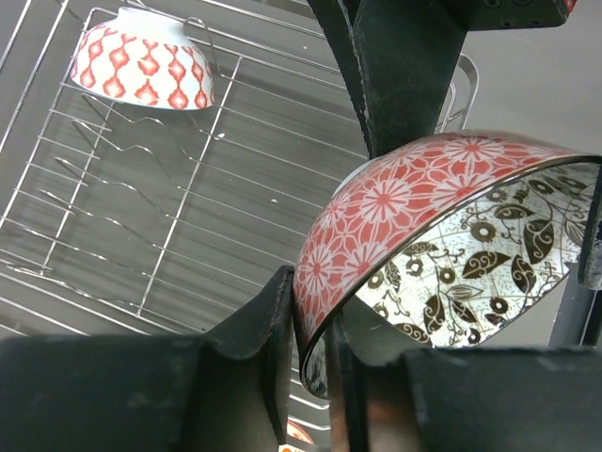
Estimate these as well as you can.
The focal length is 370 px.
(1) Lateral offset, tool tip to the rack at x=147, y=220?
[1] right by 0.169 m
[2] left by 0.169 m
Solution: 2
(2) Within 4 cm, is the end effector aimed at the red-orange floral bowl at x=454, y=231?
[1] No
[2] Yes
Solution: 1
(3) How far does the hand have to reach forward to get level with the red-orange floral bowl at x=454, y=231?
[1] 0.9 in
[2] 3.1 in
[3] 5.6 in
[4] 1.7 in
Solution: 1
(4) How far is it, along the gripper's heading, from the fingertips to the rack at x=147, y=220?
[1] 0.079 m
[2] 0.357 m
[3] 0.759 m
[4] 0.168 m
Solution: 4
